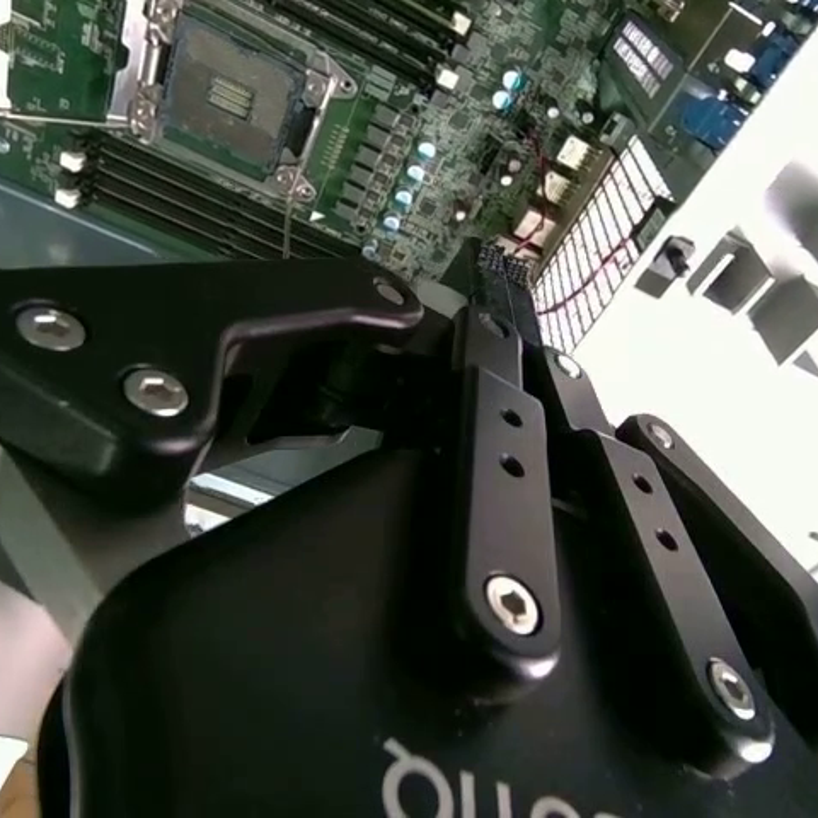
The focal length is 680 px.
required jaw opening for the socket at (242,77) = 6 cm
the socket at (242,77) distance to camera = 31 cm
